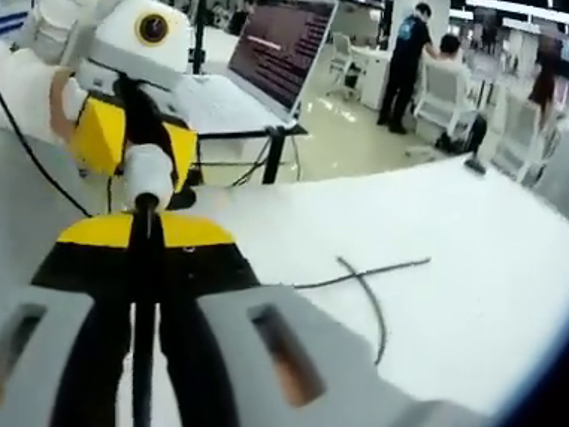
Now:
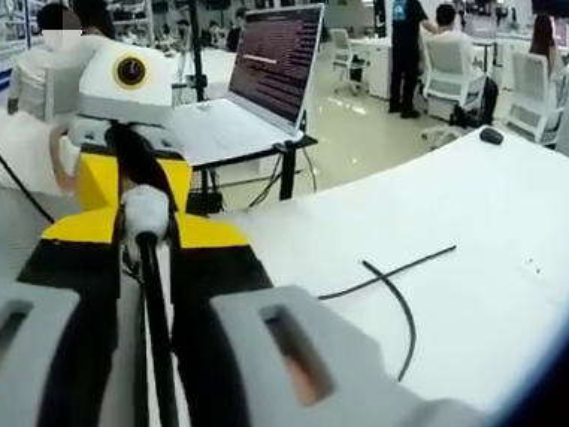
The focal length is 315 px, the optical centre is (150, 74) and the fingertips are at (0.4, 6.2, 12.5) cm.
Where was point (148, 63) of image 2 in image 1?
[172, 23]
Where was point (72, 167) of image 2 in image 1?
[76, 112]
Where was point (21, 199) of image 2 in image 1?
[13, 141]
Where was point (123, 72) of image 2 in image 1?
[145, 27]
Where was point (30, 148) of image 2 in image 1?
[30, 87]
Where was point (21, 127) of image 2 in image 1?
[24, 65]
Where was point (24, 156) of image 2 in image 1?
[22, 94]
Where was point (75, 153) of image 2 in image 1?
[81, 97]
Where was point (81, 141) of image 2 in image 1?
[89, 86]
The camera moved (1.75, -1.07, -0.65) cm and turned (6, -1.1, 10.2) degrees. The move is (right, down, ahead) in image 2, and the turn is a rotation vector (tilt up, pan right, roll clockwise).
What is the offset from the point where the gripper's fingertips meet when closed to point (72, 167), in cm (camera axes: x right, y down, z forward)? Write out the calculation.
In image 1: (76, 112)
Lens distortion: too large to triangulate
Depth ≈ 19.0 cm
Right of the camera ≈ -5.0 cm
Down from the camera ≈ 5.9 cm
From the fingertips = (right, down, depth) − fingertips = (-5.0, 5.9, 19.0) − (0.4, 6.2, 12.5) = (-5.4, -0.3, 6.5) cm
Between the fingers? no
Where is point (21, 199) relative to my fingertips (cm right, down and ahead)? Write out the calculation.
In image 1: (13, 141)
Lens distortion: too large to triangulate
Depth ≈ 29.2 cm
Right of the camera ≈ -13.5 cm
Down from the camera ≈ 13.0 cm
From the fingertips = (right, down, depth) − fingertips = (-13.5, 13.0, 29.2) − (0.4, 6.2, 12.5) = (-13.9, 6.8, 16.7) cm
Between the fingers? no
